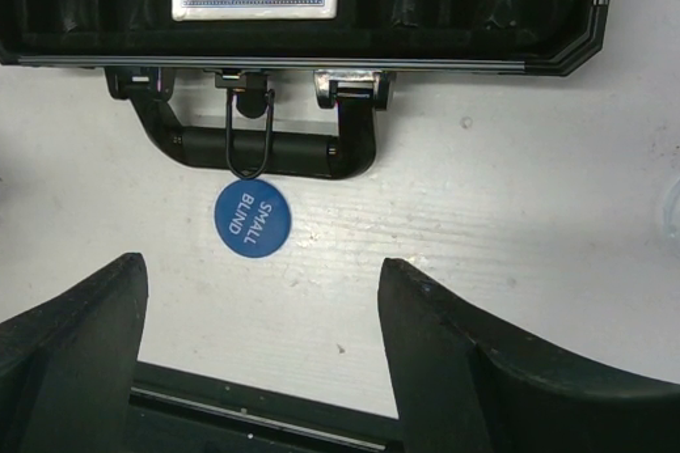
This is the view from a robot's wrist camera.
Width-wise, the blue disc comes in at 4.9 cm.
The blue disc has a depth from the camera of 34.3 cm.
